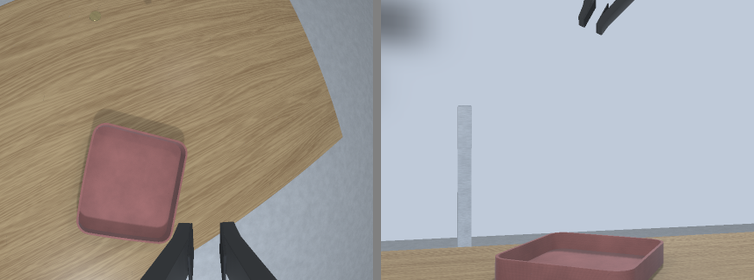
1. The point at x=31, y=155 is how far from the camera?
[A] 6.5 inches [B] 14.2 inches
B
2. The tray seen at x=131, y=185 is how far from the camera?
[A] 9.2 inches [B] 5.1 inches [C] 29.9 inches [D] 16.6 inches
D
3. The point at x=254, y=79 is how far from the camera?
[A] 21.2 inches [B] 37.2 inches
A
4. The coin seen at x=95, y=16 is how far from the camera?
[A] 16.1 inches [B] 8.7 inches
A
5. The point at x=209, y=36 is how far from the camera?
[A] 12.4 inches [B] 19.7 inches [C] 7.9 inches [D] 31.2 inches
B
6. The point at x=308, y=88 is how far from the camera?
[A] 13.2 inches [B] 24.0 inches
B
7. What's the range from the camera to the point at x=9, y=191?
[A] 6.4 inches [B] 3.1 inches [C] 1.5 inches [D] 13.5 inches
D
